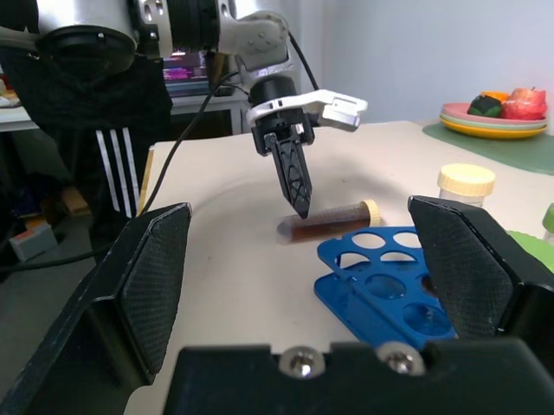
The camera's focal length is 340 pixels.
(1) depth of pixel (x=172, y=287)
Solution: approx. 3.3 in
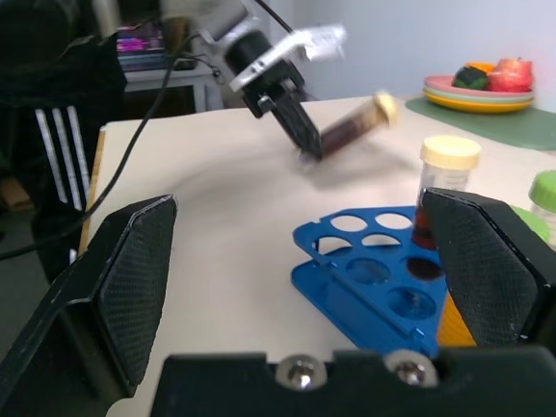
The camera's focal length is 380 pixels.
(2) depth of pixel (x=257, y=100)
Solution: approx. 14.1 in
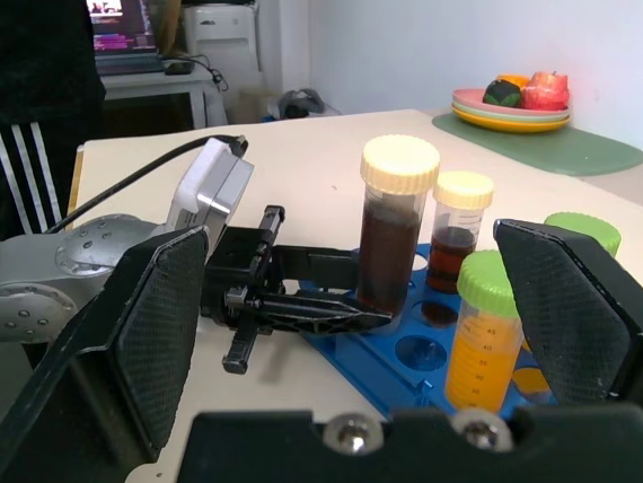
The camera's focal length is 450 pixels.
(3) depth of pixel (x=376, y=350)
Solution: approx. 9.6 in
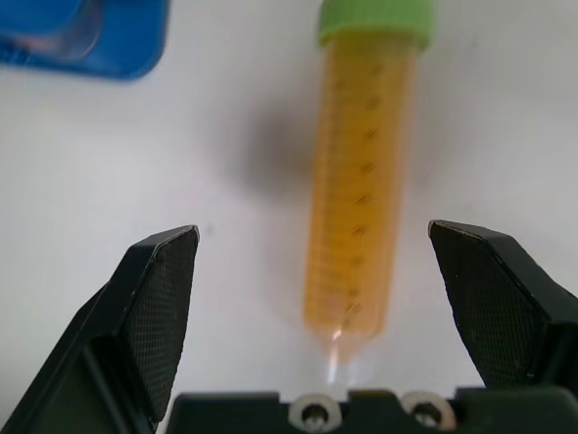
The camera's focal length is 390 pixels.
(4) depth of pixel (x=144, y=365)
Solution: approx. 2.6 in
